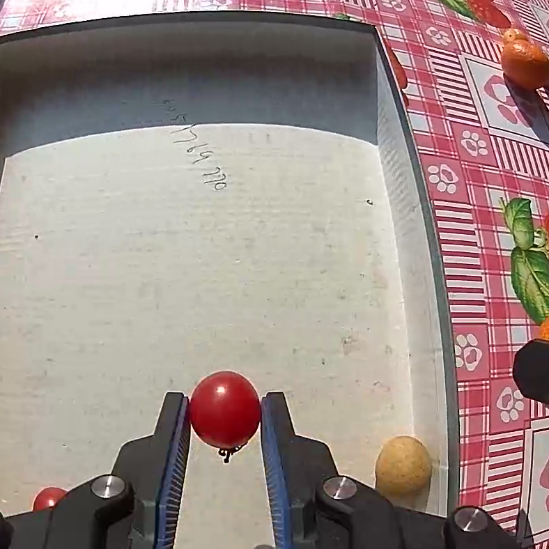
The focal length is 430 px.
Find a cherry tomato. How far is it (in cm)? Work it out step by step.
Pixel: (224, 407)
Opposite edges: (198, 383), (251, 437)
Size in pixels = √((251 − 198)² + (437 − 383)²) = 76 px
True size ≈ 2.1 cm
Distance = focal length × true size ÷ size in pixels = 430 × 2.1 ÷ 76 = 11.9 cm
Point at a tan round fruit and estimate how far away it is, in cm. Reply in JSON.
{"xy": [403, 465], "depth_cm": 16.3}
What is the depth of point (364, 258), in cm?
19.9
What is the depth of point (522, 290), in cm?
20.4
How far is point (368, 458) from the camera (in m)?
0.177
